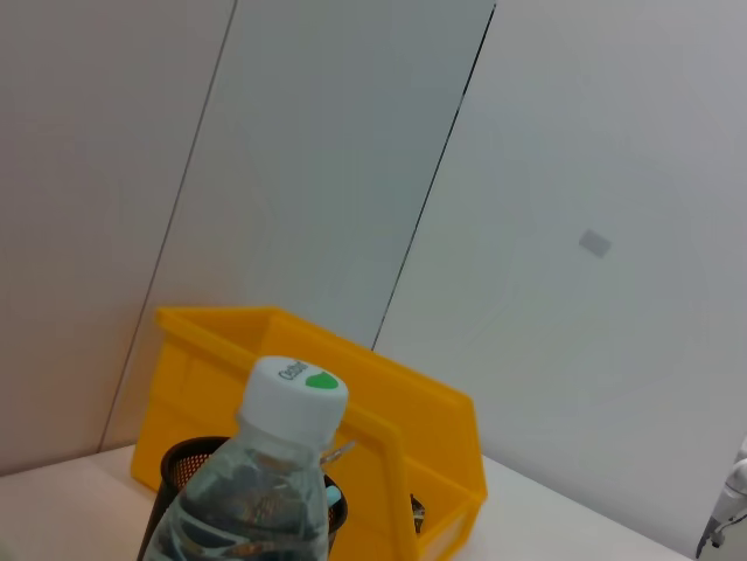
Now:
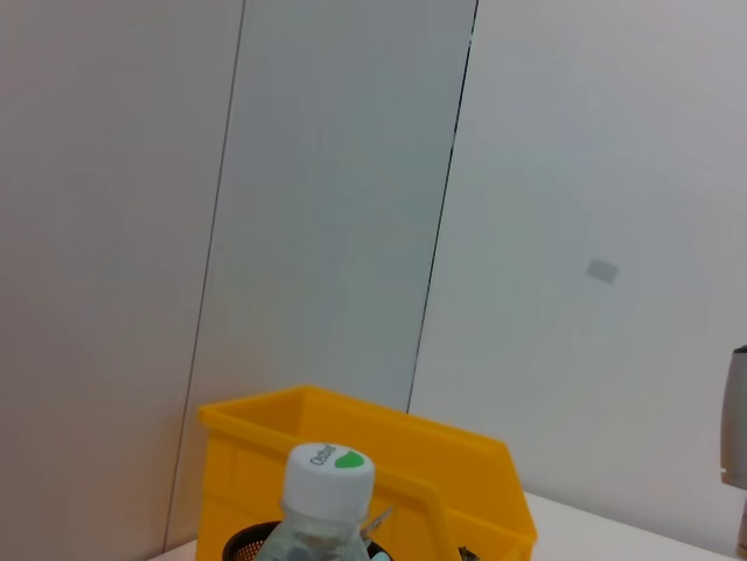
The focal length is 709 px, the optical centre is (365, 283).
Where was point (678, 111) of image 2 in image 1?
[706, 91]
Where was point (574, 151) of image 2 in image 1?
[592, 115]
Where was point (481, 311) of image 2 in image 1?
[464, 265]
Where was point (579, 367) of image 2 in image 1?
[553, 337]
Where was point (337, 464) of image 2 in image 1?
[309, 383]
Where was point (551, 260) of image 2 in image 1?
[546, 224]
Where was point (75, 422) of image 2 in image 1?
[21, 298]
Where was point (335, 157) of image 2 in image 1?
[345, 70]
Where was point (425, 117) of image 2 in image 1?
[445, 49]
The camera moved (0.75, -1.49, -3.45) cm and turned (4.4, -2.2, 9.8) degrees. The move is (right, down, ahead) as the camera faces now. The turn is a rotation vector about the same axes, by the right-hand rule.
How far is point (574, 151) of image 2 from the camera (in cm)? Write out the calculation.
In image 1: (592, 115)
Lens distortion: small
Corrected for the turn = (592, 115) rotated by (-4.4, 2.2, -9.8) degrees = (591, 132)
Disparity in y = 132 - 151 = -19 px
Pixels from centre = 132 - 283 = -151 px
Depth = (focal length * move down - pixels from centre * move ahead) / disparity = (709 * (-1.49) - (-151) * (-3.45)) / (-19) = (-1056.41 - 520.95) / (-19) = -1577.36 / (-19) = 83.0 cm
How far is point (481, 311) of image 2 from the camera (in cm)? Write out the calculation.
In image 1: (464, 265)
Lens distortion: small
Corrected for the turn = (464, 265) rotated by (-4.4, 2.2, -9.8) degrees = (492, 300)
Disparity in x = 492 - 481 = 11 px
Pixels from centre = 492 - 365 = 127 px
Depth = (focal length * move right - pixels from centre * move ahead) / disparity = (709 * 0.75 - 127 * (-3.45)) / 11 = (531.75 - (-438.15)) / 11 = 969.9 / 11 = 88.2 cm
